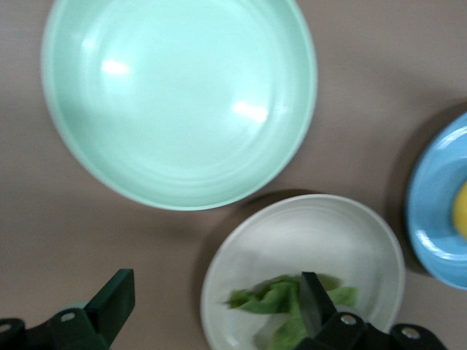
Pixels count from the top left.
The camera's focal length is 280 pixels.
Compared with the mint-green plate at pixel [180, 100], the blue plate at pixel [440, 175] sits to the right in the photo.
Toward the mint-green plate at pixel [180, 100], the blue plate at pixel [440, 175] must move in the image in this vertical direction: up.
